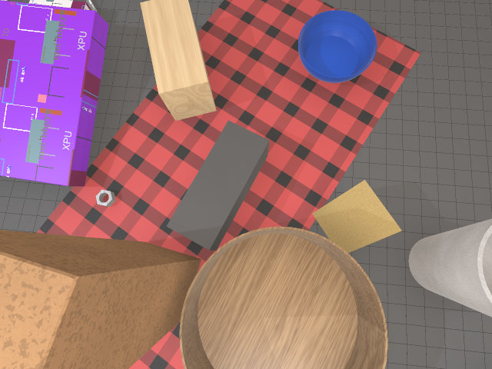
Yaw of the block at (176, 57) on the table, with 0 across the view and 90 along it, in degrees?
76

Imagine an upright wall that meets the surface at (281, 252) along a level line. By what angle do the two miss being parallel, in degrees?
90

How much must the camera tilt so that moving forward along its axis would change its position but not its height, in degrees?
77

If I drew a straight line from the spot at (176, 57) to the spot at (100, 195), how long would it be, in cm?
16

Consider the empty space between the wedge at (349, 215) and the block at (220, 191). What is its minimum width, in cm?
7

